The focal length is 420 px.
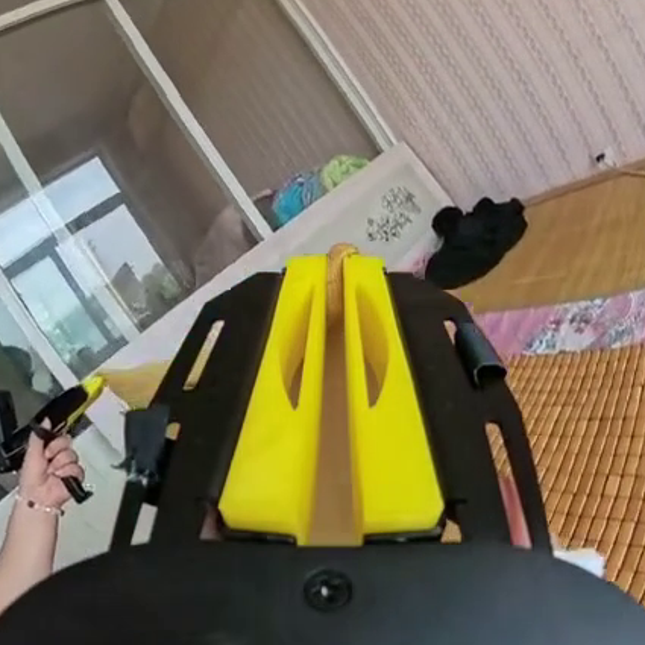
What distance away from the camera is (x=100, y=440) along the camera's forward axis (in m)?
1.334

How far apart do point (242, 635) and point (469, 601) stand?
0.028 m

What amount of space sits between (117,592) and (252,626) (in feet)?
0.060

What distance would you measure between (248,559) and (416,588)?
22 millimetres

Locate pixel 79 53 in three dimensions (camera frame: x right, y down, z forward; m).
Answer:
(-1.044, -1.087, 1.393)

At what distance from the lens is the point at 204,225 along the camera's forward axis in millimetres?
1635

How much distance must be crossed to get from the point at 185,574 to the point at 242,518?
1.4cm

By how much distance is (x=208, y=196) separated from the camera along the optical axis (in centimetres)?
165.0

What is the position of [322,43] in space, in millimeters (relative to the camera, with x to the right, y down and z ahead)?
(-4, -1399, 1860)

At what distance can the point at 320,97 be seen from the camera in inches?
75.93

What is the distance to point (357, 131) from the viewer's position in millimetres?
2026

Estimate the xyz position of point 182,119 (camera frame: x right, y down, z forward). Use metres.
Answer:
(-0.590, -0.826, 1.586)

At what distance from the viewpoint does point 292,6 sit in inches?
70.83

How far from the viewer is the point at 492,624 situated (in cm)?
4.5

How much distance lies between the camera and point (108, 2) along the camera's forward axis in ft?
4.644

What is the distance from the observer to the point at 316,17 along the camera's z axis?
184.9 cm

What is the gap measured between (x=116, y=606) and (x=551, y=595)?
5.6 centimetres

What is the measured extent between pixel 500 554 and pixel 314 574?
0.025m
